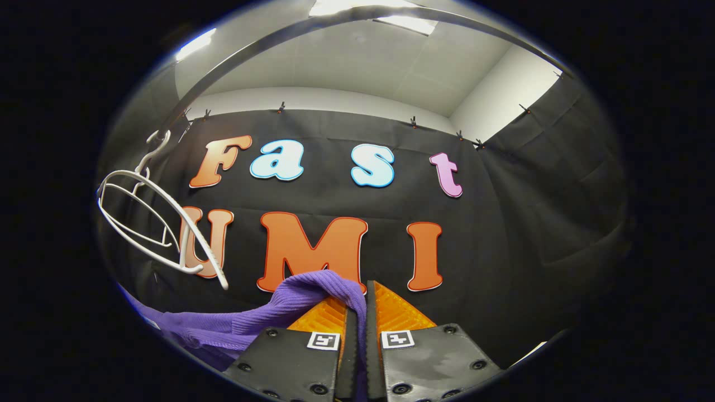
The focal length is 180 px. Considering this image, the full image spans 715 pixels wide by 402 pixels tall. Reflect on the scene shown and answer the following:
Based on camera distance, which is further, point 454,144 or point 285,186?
point 454,144

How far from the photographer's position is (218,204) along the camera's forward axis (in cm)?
53.5

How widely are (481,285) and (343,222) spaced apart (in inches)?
27.67

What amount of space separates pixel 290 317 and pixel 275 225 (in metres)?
0.51

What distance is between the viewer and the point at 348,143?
0.78 metres

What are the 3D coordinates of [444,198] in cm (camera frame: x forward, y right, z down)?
(75.2, 39.1, -3.6)

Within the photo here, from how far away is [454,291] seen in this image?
22.75 inches

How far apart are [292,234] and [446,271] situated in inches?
23.66

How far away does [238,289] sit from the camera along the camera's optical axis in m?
0.44

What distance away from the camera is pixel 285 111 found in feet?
2.69

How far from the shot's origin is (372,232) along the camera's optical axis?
2.019ft

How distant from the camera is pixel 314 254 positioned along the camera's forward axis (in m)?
0.54

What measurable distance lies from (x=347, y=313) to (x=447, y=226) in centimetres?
71.9

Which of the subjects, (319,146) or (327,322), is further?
(319,146)

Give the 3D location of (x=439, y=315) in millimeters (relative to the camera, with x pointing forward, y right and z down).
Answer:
(526, 318, 494)

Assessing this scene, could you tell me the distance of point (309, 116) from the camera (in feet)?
2.74

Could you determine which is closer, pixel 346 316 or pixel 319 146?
pixel 346 316
